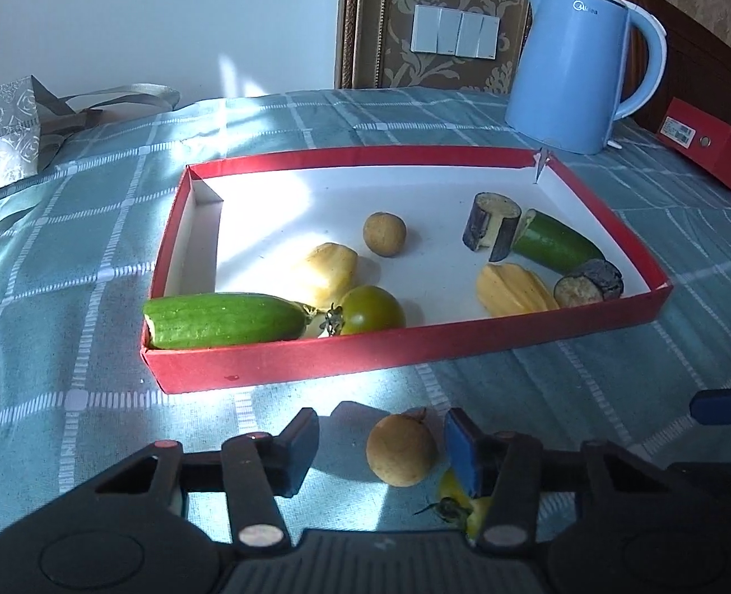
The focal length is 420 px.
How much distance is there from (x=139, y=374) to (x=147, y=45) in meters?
0.643

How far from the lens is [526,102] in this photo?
48.5 centimetres

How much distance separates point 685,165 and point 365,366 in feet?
2.414

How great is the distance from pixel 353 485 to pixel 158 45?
0.731 m

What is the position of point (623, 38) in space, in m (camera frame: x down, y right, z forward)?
(-0.342, 0.328, 0.387)

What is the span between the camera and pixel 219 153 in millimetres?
388

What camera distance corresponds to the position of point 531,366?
8.37 inches

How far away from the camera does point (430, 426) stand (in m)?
0.184

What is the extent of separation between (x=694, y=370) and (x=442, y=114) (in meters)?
0.444

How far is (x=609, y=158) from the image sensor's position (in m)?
0.490

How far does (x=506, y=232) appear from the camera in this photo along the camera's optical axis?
26.3 centimetres

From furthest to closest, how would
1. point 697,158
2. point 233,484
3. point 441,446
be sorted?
point 697,158 > point 441,446 > point 233,484

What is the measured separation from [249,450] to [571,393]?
17.7 cm

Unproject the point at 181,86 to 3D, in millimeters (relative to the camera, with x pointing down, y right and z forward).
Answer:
(-376, -331, 625)

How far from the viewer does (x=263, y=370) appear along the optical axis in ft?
0.601

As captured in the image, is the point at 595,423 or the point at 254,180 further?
the point at 254,180

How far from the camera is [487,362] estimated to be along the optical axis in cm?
21.3

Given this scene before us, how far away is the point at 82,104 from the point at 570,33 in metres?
0.643

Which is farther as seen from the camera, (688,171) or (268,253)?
(688,171)

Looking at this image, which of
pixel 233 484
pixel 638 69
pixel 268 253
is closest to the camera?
pixel 233 484

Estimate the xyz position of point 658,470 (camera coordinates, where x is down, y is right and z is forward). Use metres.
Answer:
(0.037, 0.063, 0.068)

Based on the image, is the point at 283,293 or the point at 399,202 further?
the point at 399,202

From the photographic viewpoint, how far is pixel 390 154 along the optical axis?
327mm
